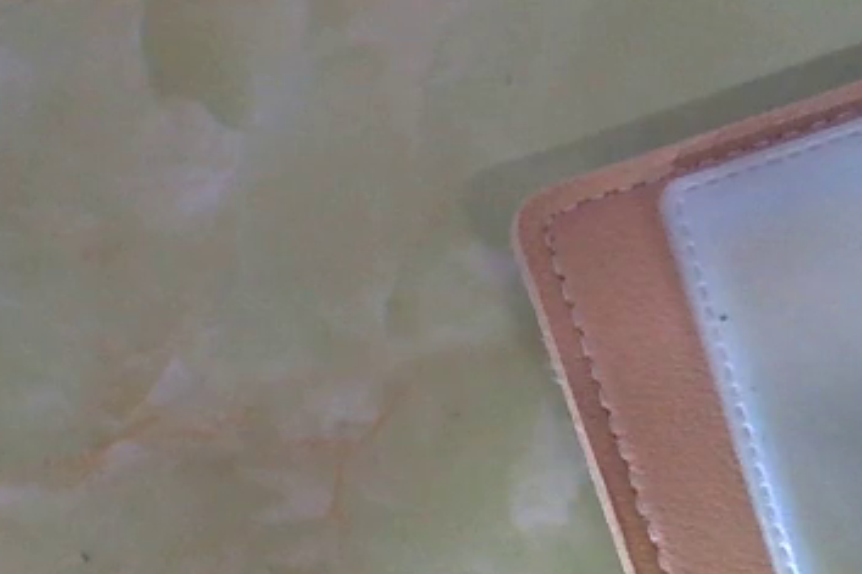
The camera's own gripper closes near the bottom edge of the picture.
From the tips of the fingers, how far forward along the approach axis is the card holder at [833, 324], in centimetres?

Approximately 1.9 cm.

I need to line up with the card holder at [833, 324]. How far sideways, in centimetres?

Looks like 4.7 cm to the right.

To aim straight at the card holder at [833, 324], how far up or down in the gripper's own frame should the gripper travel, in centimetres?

Looks like 1.5 cm up.

